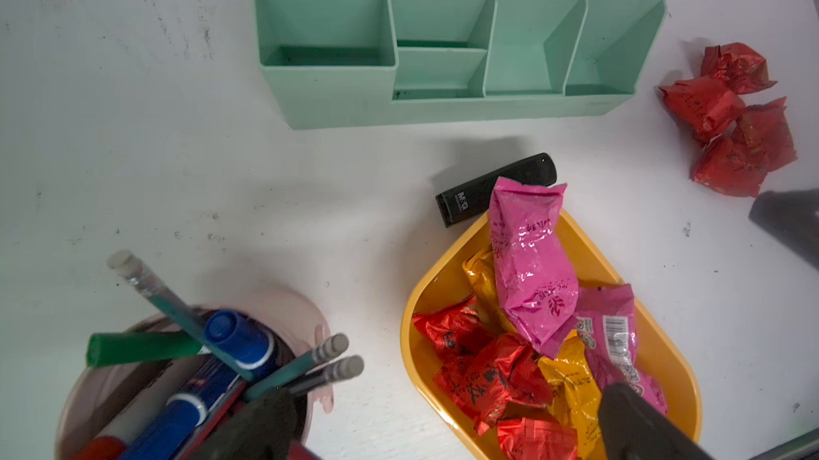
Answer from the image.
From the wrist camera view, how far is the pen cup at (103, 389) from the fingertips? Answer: 16.6 centimetres
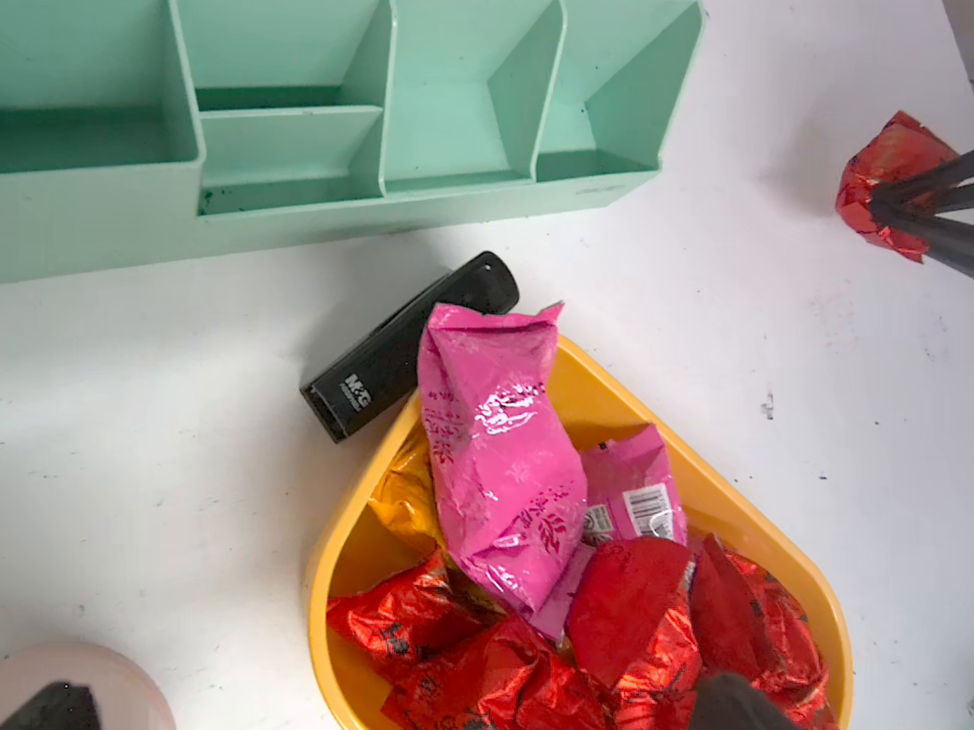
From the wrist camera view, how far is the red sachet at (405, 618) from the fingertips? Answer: 15.7 centimetres
